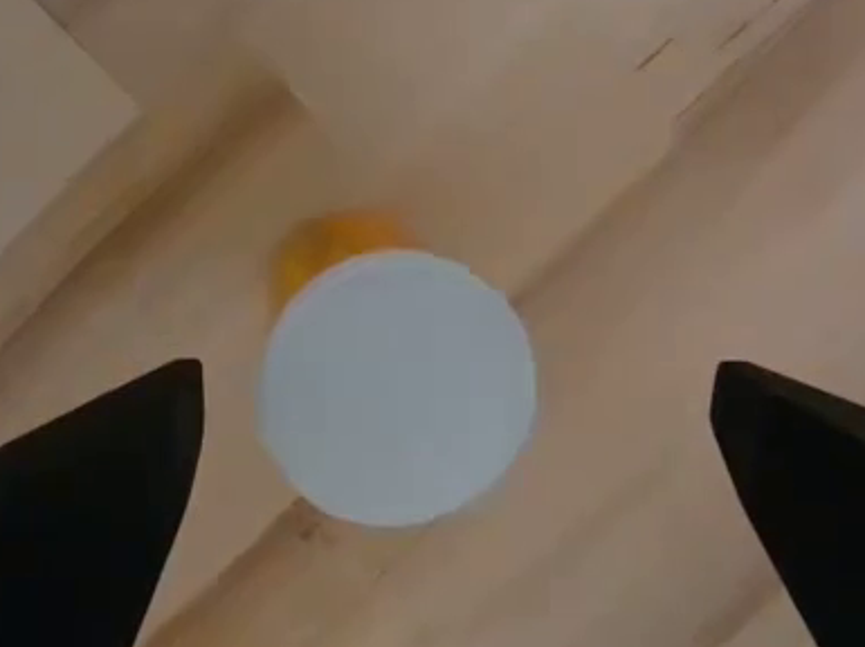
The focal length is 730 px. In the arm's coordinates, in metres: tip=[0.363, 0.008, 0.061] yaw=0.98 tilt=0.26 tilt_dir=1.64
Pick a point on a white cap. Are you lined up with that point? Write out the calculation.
White cap: at (401, 378)
Where the gripper would land: (461, 387)
Gap right in the picture: about -0.010 m
Gap up in the picture: about 0.002 m
Picture right, in the arm's axes = (cos(yaw), sin(yaw)) = (cos(0.98), sin(0.98)) = (0.557, 0.830)
Picture up, in the arm's axes = (-sin(yaw), cos(yaw)) = (-0.830, 0.557)
Move = gap right * picture right + gap up * picture up = -0.010 * (0.557, 0.830) + 0.002 * (-0.830, 0.557) = (-0.007, -0.007) m
New position = tip + move = (0.363, 0.008) + (-0.007, -0.007) = (0.356, 0.001) m
Distance to move = sqrt((-0.007)^2 + (-0.007)^2) = 0.010 m
Lined up (within 0.02 m)? 0.010 < 0.02, so yes
